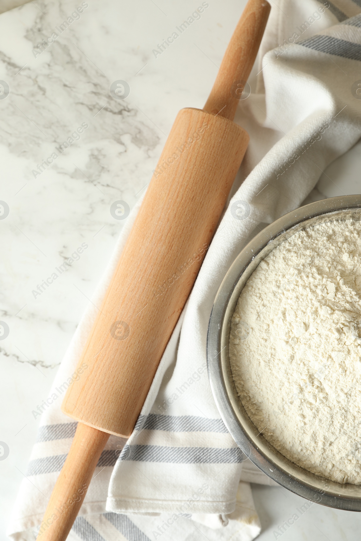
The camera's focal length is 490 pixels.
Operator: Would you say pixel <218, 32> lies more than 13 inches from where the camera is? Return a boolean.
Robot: True
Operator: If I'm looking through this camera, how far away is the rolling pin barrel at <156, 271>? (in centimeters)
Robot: Roughly 36 centimeters.
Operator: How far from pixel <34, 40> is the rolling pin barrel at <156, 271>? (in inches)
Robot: Roughly 10 inches.
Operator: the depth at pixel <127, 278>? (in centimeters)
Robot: Roughly 36 centimeters.
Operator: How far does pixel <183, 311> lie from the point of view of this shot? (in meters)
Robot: Roughly 0.39 meters.
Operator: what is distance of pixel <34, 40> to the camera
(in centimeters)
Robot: Roughly 45 centimeters.
